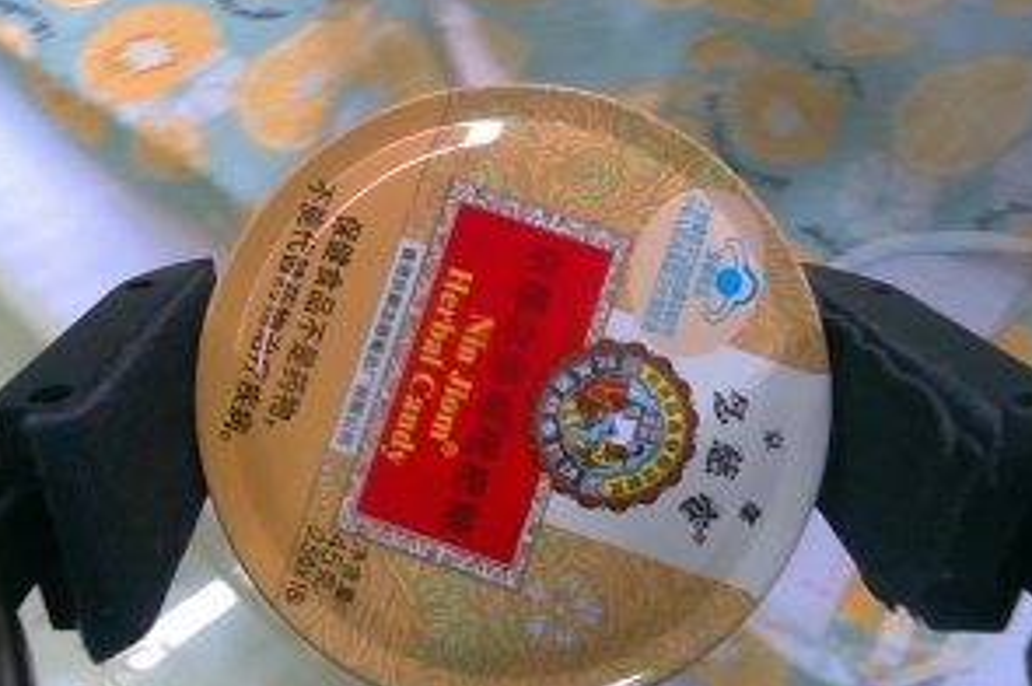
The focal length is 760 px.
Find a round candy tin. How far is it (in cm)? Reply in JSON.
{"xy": [512, 400], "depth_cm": 7.6}
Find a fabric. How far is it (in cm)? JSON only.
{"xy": [914, 92], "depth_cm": 29.9}
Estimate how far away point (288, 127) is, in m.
0.219
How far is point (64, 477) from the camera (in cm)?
6.6
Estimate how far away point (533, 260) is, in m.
0.077
